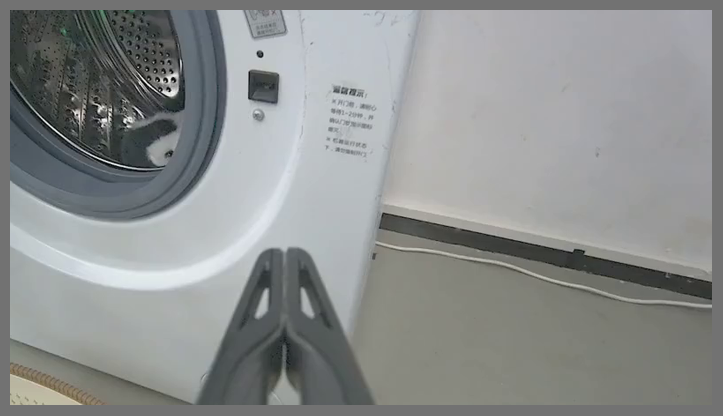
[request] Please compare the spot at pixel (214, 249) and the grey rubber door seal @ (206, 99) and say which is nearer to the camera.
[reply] grey rubber door seal @ (206, 99)
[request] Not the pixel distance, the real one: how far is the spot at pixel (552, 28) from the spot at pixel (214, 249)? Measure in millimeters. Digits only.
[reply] 628
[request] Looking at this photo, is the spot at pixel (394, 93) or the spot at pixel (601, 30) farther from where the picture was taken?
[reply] spot at pixel (601, 30)
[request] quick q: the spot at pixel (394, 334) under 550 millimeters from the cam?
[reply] no
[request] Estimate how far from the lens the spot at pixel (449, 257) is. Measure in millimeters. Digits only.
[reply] 935
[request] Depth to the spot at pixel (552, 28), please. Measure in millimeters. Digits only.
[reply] 738
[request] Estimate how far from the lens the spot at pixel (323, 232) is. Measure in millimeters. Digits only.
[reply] 344
